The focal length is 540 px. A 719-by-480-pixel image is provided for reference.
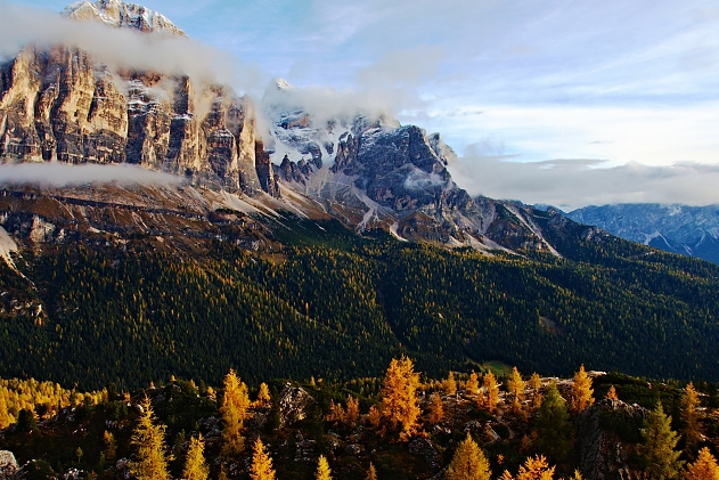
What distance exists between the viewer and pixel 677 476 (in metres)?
80.8

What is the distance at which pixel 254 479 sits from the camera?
2762 inches

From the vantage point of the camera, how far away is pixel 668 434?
80975 millimetres

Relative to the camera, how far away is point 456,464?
6711 centimetres

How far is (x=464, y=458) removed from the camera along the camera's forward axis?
216ft

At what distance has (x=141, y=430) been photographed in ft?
240
